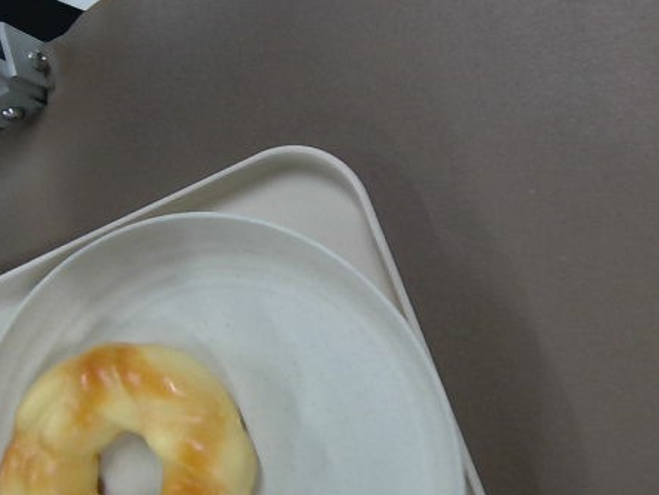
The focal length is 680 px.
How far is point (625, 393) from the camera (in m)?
0.241
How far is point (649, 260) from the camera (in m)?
0.245
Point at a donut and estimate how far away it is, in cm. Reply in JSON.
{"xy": [147, 390], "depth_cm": 25.7}
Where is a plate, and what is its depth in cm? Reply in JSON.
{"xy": [332, 381], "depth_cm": 26.2}
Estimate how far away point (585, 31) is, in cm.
26.0
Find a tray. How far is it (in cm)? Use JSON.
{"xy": [298, 188], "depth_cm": 28.0}
